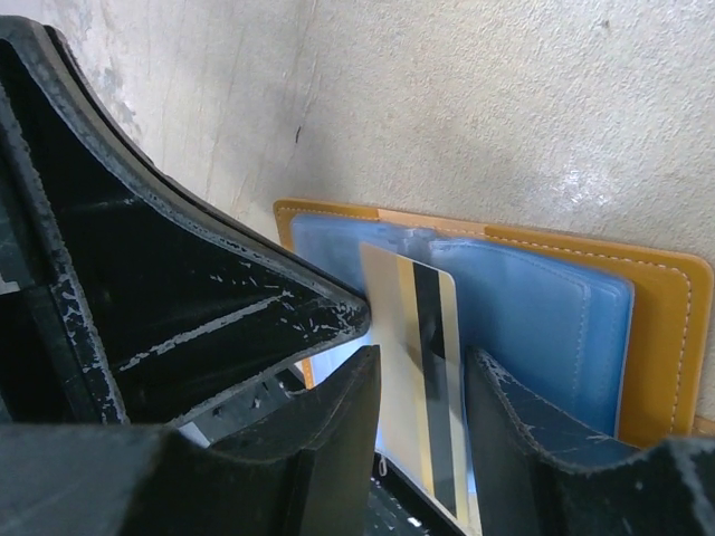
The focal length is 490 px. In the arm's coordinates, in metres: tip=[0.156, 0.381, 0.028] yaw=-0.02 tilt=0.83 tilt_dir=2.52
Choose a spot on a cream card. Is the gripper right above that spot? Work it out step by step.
Cream card: at (408, 312)
Spot straight below the gripper: (438, 350)
Error right in the picture ≈ -0.012 m
Error up in the picture ≈ 0.010 m
Picture right, in the arm's axes = (cos(yaw), sin(yaw)) = (cos(-0.02), sin(-0.02)) = (1.000, -0.020)
Picture up, in the arm's axes = (-sin(yaw), cos(yaw)) = (0.020, 1.000)
Move = error right × picture right + error up × picture up = -0.012 × (1.000, -0.020) + 0.010 × (0.020, 1.000) = (-0.012, 0.010) m
New position = tip + move = (0.156, 0.381) + (-0.012, 0.010) = (0.144, 0.391) m
Length of the move = √((-0.012)² + 0.010²) = 0.016 m
Lined up (within 0.02 m)? 0.016 < 0.02, so yes
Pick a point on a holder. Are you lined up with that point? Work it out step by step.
Holder: at (670, 336)
Spot straight below the gripper: (438, 350)
Error right in the picture ≈ 0.064 m
Error up in the picture ≈ 0.025 m
Picture right, in the arm's axes = (cos(yaw), sin(yaw)) = (cos(-0.02), sin(-0.02)) = (1.000, -0.020)
Picture up, in the arm's axes = (-sin(yaw), cos(yaw)) = (0.020, 1.000)
Move = error right × picture right + error up × picture up = 0.064 × (1.000, -0.020) + 0.025 × (0.020, 1.000) = (0.065, 0.024) m
New position = tip + move = (0.156, 0.381) + (0.065, 0.024) = (0.221, 0.405) m
Length of the move = √(0.065² + 0.024²) = 0.069 m
Lined up (within 0.02 m)? 0.069 ≥ 0.02, so no
